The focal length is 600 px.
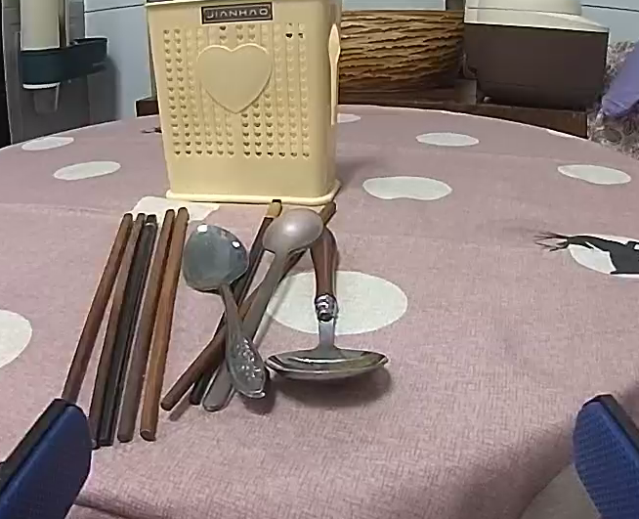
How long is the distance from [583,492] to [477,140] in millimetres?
511

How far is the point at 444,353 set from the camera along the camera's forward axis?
0.255 meters

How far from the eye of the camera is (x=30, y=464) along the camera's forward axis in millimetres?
88

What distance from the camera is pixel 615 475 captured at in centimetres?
9.5

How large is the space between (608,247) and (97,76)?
1086 mm

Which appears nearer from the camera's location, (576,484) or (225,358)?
(576,484)

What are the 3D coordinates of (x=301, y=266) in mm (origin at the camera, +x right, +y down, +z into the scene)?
(-10, 4, 344)

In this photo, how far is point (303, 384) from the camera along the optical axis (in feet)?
0.777

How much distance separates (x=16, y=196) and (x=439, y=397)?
0.432 meters

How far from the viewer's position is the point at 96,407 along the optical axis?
0.217 meters

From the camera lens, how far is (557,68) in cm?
81.1

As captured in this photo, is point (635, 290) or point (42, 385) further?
point (635, 290)

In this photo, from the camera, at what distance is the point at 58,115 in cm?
107.1

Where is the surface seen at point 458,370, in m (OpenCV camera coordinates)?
(0.057, 0.046, 0.242)

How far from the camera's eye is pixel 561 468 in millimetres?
198

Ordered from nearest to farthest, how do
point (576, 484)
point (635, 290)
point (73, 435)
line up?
point (73, 435) → point (576, 484) → point (635, 290)

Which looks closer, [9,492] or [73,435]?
[9,492]

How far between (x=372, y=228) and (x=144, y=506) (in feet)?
0.848

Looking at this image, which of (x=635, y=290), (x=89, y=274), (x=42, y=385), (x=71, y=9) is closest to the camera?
(x=42, y=385)

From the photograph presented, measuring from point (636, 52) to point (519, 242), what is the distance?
66.4 cm

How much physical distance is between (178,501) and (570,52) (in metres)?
0.834

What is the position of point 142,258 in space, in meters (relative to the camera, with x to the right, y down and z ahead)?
(-0.105, 0.000, 0.347)

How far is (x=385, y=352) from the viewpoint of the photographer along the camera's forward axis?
25.8 cm
